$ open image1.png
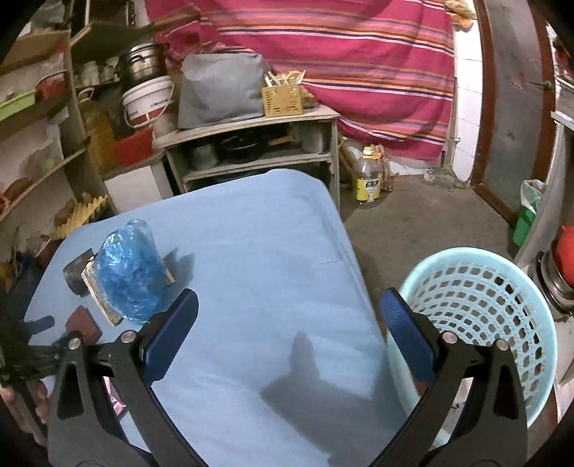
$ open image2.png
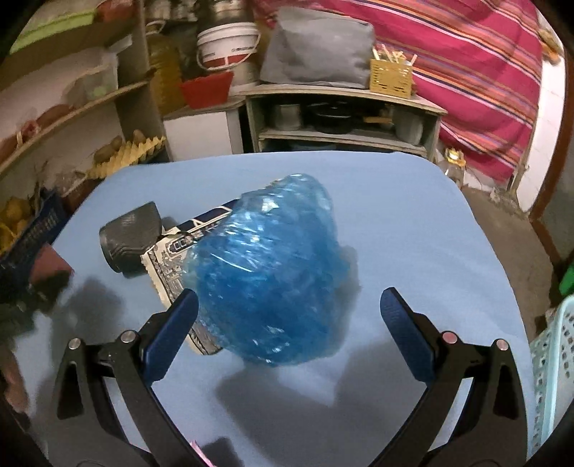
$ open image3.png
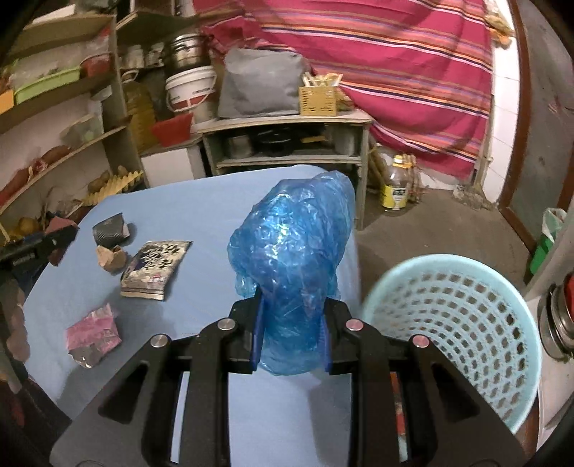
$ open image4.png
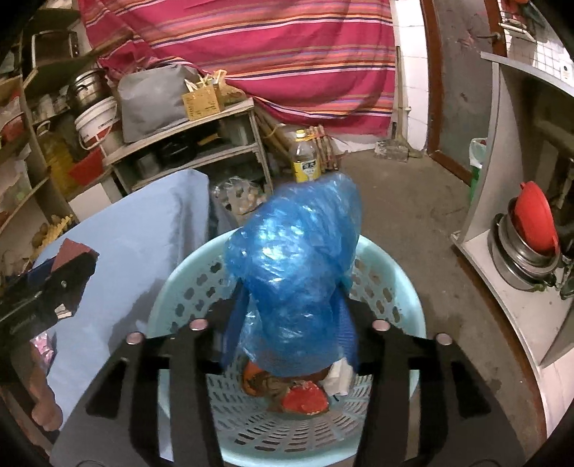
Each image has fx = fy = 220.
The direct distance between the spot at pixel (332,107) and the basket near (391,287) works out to 1312mm.
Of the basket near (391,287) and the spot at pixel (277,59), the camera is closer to the basket near (391,287).
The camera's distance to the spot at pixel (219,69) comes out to 952mm.
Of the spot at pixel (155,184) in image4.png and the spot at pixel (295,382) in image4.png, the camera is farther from the spot at pixel (155,184) in image4.png.
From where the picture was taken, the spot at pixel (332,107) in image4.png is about 1210mm away.
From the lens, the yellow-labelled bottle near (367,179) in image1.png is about 1105mm away.
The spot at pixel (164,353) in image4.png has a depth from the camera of 63mm.
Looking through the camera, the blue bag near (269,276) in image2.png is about 103mm away.
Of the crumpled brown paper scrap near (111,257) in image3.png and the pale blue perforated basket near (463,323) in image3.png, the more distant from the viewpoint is the crumpled brown paper scrap.
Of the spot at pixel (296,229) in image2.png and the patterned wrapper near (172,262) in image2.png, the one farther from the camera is the patterned wrapper near (172,262) in image2.png.
